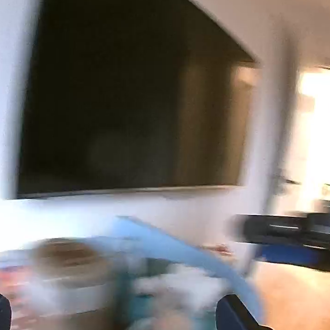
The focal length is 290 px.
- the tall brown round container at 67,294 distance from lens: 16.2 cm
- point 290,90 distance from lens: 171.6 cm
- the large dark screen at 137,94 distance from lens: 61.9 cm
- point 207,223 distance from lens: 124.1 cm
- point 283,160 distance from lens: 168.6 cm
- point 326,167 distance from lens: 345.9 cm
